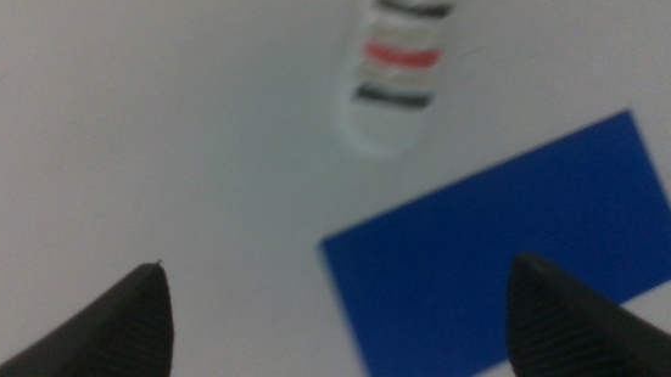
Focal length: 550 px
I need to line up with the shoe at x=400, y=55. How far sideways in mm? No need to be exact.
right 41
i need the depth for the shoe at x=400, y=55
[mm] No need to be exact. Just the number.
310
How big a vertical shift, in the end effector's frame, aims the gripper at the shoe at x=400, y=55 in mm? No need to be exact.
up 10
